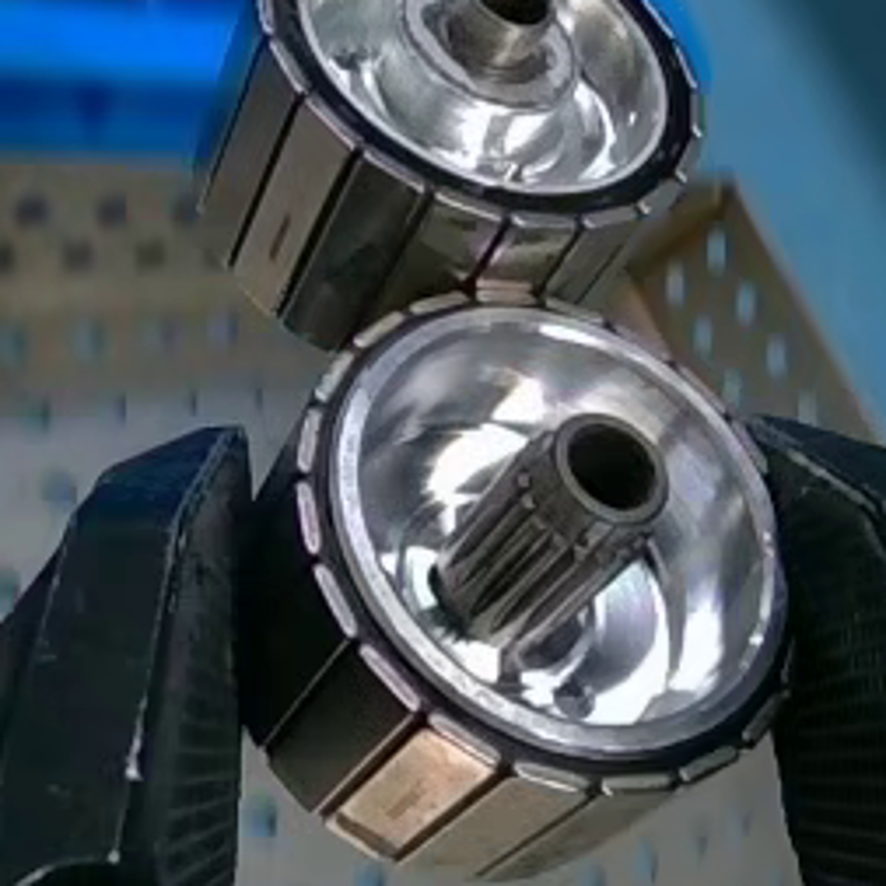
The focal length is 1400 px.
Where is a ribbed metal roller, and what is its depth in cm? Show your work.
Pixel: (457, 96)
Endpoints: (227, 67), (669, 202)
Size in pixels = sqrt((669 - 227)**2 + (202 - 67)**2) = 462 px
Physical size ~ 3.4 cm
Depth = focal length * physical size / size in pixels = 1400 * 3.4 / 462 = 10.3 cm
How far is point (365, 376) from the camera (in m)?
0.088
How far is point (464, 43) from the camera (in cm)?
10.1
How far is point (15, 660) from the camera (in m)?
0.068
